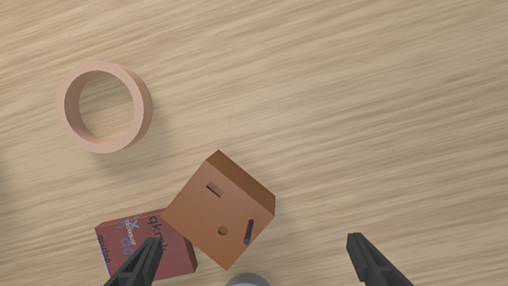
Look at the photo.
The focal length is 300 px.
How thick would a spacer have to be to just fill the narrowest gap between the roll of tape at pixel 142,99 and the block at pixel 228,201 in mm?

74 millimeters

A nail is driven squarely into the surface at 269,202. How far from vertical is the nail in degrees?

90 deg

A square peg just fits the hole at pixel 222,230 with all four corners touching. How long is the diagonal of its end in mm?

9 millimeters

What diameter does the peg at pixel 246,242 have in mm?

5 millimeters

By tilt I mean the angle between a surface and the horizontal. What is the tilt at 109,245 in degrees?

0 deg

